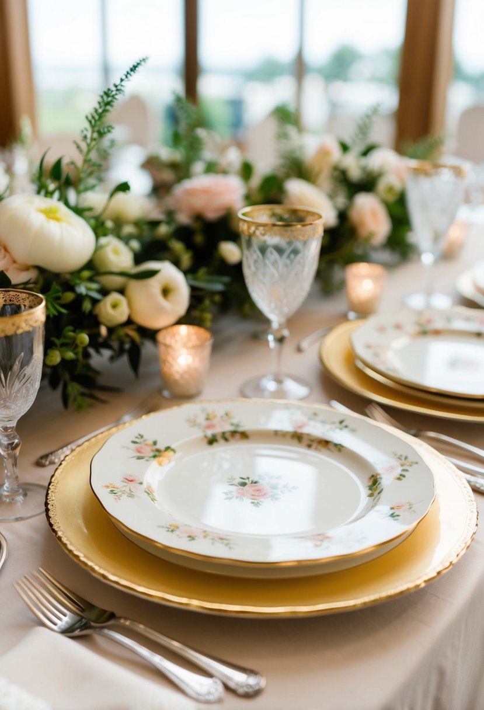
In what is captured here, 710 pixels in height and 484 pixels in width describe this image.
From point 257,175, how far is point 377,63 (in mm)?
3347

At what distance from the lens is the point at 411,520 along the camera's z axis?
1.89 ft

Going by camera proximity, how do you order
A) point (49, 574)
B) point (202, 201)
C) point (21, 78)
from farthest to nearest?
point (21, 78) → point (202, 201) → point (49, 574)

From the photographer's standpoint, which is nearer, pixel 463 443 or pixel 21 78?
pixel 463 443

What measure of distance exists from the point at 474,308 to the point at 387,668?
0.98 meters

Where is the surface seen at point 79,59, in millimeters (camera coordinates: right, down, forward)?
(-1217, -2205, 5141)

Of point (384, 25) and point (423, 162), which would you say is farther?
point (384, 25)

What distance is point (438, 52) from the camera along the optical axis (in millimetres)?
3965

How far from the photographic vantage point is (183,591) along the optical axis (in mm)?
525

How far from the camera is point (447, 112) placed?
419cm

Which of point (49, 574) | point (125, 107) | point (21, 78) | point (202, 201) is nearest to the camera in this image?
point (49, 574)

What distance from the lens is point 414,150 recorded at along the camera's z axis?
73.9 inches

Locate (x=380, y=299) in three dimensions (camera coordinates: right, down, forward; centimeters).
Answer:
(28, -11, 137)

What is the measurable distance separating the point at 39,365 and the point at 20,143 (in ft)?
4.54

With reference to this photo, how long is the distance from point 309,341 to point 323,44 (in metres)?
3.97

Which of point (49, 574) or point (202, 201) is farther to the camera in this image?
point (202, 201)

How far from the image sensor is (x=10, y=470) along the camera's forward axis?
2.27ft

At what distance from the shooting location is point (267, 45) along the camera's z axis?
15.7ft

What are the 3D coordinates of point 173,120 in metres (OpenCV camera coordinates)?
(-0.54, -1.82, 5.35)

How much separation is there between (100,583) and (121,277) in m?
0.47

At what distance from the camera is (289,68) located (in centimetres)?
471

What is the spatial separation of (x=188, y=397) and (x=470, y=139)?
265cm

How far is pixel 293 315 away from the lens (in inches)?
50.6
